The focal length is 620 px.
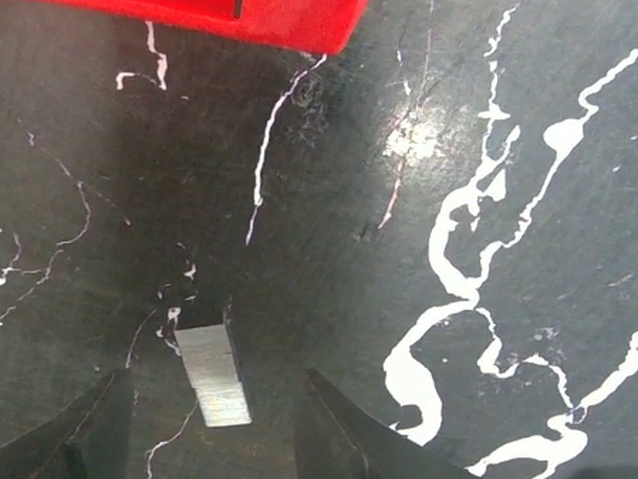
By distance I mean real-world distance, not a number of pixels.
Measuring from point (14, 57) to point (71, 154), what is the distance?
0.072 feet

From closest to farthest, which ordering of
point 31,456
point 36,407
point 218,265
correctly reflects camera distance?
point 31,456 < point 218,265 < point 36,407

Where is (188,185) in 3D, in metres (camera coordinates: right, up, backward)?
(-0.029, 0.012, -0.132)

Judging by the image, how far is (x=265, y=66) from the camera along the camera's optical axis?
0.120 m

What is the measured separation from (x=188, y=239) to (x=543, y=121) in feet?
0.252

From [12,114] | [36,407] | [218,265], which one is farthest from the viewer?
[36,407]

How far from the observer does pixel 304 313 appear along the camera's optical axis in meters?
0.151

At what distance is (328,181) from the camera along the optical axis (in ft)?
0.438

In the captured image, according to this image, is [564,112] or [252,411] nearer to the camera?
[564,112]

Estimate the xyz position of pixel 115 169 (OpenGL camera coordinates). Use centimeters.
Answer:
(-4.4, 1.5, -12.9)

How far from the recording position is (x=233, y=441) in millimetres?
173

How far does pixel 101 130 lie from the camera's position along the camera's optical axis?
124 millimetres

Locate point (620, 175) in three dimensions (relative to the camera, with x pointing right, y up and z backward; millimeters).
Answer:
(60, 13, -137)

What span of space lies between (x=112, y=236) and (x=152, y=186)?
0.016m

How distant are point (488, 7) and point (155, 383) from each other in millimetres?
116

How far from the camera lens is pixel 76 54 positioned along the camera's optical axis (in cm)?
11.6

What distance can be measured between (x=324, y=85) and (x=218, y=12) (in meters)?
0.043

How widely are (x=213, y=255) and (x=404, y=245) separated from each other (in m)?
0.043

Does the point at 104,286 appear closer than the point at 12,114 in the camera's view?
No

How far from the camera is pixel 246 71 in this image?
0.121 m

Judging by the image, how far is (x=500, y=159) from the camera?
134mm

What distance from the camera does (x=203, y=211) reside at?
0.135 metres
